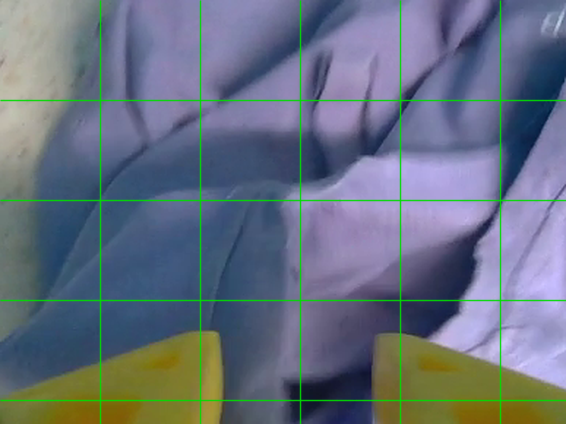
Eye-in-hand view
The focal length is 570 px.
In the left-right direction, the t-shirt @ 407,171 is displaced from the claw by three centimetres right.
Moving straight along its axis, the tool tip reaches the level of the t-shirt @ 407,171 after eight centimetres.
